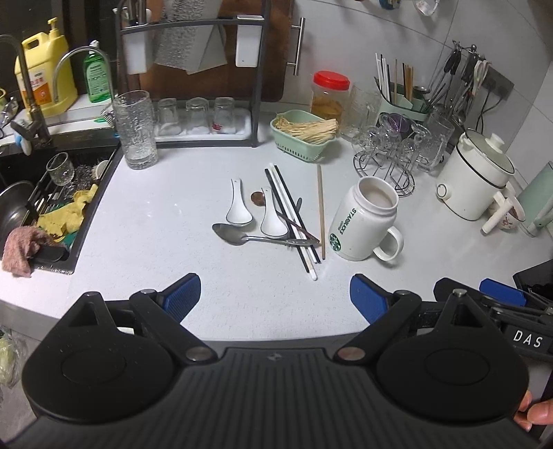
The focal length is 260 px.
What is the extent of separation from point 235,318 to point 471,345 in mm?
328

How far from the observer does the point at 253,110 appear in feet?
1.776

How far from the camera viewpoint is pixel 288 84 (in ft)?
2.120

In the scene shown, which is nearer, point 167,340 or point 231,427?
point 231,427

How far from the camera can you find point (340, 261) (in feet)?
1.390

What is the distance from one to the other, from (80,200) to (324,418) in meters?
0.592

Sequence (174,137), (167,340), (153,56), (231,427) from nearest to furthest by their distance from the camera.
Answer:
(231,427) → (167,340) → (153,56) → (174,137)

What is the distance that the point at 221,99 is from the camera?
56.5 centimetres

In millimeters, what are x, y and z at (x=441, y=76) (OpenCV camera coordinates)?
(479, -410, 562)

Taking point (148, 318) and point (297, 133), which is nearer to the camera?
point (148, 318)

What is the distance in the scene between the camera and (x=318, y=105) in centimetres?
61.3

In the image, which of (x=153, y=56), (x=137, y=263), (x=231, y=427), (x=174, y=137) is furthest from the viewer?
(x=174, y=137)

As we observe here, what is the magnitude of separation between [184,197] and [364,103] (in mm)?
480

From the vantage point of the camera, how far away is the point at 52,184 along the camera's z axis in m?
0.516

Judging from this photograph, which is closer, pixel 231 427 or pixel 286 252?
pixel 231 427

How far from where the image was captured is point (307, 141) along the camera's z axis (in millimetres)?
570

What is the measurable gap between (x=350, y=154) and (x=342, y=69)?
0.240m

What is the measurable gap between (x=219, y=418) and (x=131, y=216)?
467mm

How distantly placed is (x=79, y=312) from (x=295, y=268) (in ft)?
1.158

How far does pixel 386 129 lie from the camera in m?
0.528

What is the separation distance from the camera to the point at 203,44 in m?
0.411

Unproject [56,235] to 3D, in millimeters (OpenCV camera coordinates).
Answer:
(-505, 40, 444)

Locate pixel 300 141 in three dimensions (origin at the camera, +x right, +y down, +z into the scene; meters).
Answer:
(0.050, -0.158, 0.526)
